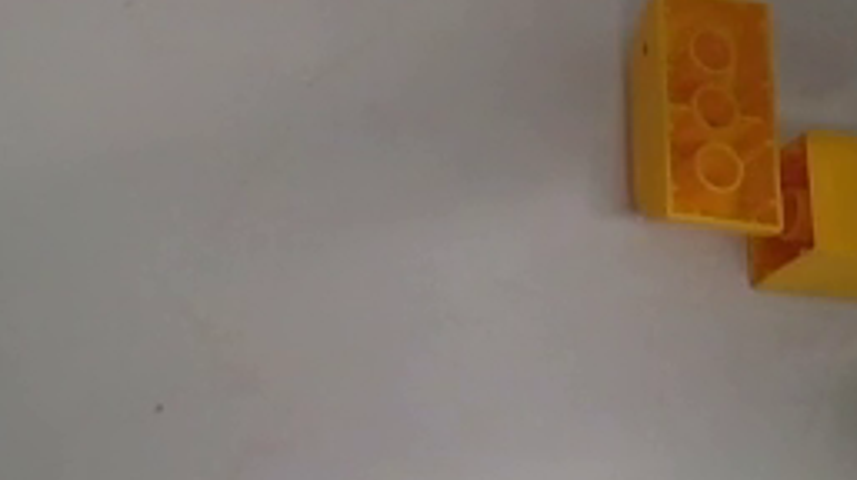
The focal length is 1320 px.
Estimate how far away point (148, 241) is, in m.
0.29
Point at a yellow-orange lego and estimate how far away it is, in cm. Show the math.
Location: (701, 65)
Edge pixels: (631, 108), (775, 108)
Size in the image = 775 - 631 = 144 px
Actual size ≈ 3.6 cm
Depth = focal length × actual size / size in the image = 1320 × 3.6 / 144 = 33.0 cm
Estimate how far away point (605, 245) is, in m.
0.33
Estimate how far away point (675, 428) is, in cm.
32.3
